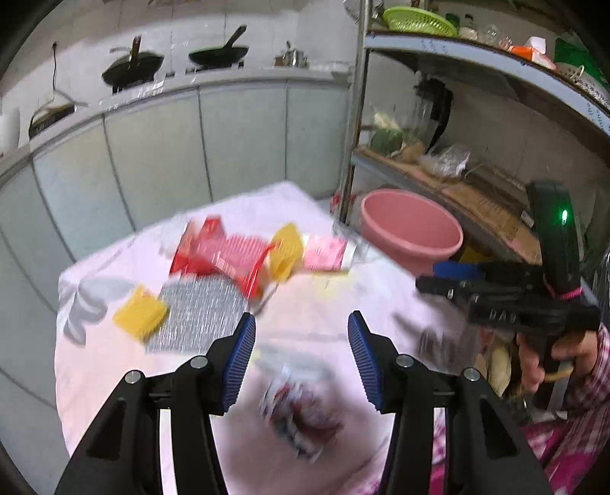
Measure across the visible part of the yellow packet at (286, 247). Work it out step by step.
Actual span ≈ 8.6 cm
Edges: (281, 281), (291, 222)
Span in pixels = sqrt((291 - 281)^2 + (281 - 222)^2) = 60 px
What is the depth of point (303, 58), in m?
0.985
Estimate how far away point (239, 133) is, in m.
0.894
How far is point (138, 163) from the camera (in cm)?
71.5
